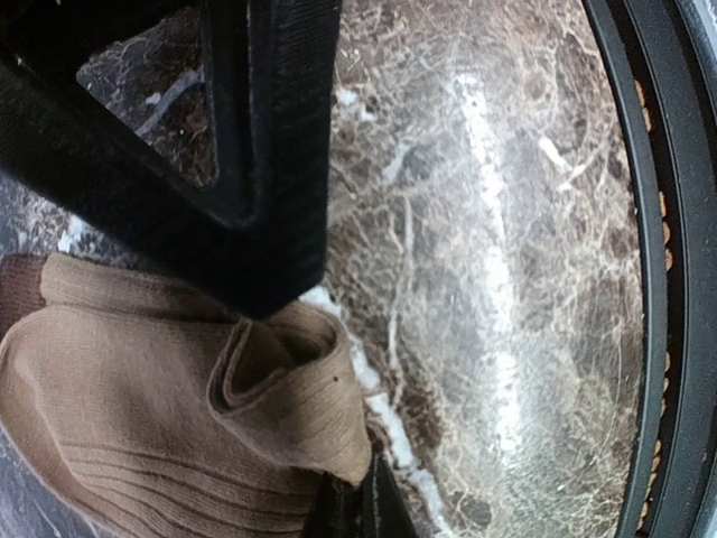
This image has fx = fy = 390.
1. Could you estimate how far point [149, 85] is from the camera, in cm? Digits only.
9.6
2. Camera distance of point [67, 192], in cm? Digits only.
3.9
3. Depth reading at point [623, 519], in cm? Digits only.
9.5
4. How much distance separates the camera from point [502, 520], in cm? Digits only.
9.8
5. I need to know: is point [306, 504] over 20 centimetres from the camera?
Nope
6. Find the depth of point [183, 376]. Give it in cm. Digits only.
9.4
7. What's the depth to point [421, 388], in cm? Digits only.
9.7
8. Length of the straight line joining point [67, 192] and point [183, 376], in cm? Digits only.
6.8
